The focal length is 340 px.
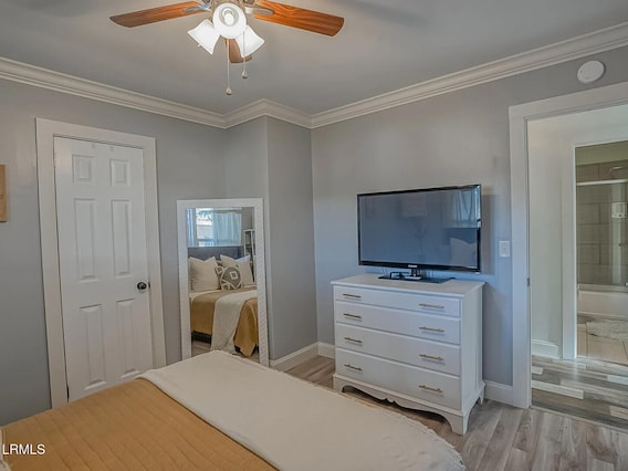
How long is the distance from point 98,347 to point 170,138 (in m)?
1.79

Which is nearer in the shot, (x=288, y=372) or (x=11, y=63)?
(x=11, y=63)

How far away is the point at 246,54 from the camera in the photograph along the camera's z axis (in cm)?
164

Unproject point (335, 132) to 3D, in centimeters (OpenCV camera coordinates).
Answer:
(21, -101, 334)

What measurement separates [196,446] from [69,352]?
1839 mm

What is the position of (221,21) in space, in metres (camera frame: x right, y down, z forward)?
(-0.38, -0.87, 1.39)

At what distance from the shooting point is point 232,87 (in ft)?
8.73

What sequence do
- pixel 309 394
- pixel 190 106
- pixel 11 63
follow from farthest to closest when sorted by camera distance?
pixel 190 106 > pixel 11 63 > pixel 309 394

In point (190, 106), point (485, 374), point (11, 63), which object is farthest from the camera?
point (190, 106)

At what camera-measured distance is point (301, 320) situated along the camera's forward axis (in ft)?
11.1

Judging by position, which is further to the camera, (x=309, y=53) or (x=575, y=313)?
(x=575, y=313)

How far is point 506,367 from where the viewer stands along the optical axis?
2481 millimetres

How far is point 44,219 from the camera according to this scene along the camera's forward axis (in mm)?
2297

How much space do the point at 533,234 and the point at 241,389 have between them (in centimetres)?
316

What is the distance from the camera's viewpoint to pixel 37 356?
2271 millimetres

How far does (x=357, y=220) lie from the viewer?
3.07 metres

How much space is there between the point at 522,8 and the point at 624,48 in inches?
31.4

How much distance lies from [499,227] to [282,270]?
1.83 meters

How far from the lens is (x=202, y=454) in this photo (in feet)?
3.64

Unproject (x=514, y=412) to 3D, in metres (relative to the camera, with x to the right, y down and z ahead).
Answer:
(1.39, 1.23, 2.37)

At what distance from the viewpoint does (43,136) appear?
7.53ft

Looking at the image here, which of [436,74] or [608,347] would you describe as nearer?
[436,74]

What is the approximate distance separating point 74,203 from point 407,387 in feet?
8.86
